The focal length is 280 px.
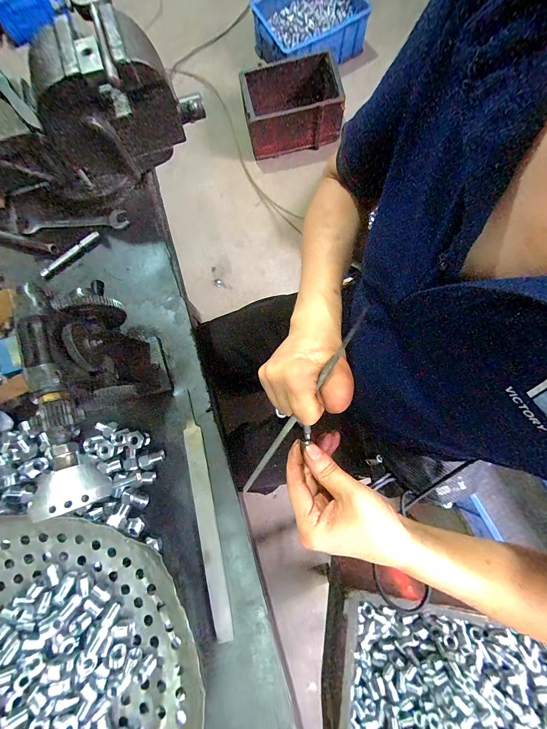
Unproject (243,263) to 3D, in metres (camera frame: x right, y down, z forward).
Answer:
(-0.116, -0.391, 1.102)

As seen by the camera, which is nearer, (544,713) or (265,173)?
(544,713)

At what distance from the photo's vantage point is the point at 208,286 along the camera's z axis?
1.077 meters

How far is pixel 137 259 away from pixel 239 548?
1.455 ft

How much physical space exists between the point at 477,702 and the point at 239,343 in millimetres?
635

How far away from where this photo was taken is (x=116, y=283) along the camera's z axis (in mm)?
437

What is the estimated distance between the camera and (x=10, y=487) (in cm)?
35.2

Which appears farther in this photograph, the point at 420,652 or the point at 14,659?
the point at 420,652

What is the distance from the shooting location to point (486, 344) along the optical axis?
0.330 meters

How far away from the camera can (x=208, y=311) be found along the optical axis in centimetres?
104.6

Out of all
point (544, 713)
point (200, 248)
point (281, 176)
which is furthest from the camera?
point (281, 176)

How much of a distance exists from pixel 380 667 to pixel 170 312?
24.66 inches

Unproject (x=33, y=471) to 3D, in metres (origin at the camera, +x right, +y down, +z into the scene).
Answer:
(-0.301, 0.134, 0.356)

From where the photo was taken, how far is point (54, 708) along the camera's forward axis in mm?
269

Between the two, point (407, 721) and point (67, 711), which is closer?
point (67, 711)

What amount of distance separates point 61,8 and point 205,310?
0.735 meters

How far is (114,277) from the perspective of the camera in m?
0.441

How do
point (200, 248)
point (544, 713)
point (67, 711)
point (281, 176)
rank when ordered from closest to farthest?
1. point (67, 711)
2. point (544, 713)
3. point (200, 248)
4. point (281, 176)

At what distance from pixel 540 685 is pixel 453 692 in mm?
108

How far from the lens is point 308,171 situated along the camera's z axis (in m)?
1.213

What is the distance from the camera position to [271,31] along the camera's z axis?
1.157m

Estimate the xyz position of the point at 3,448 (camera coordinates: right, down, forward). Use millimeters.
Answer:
(-361, 112, 379)

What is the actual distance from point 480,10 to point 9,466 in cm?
66.9
